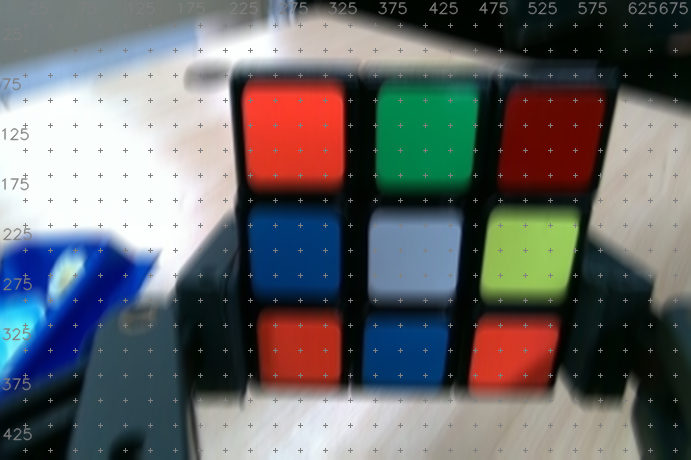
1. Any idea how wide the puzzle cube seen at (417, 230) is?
6.1 cm
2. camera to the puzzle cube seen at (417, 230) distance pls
7.3 cm
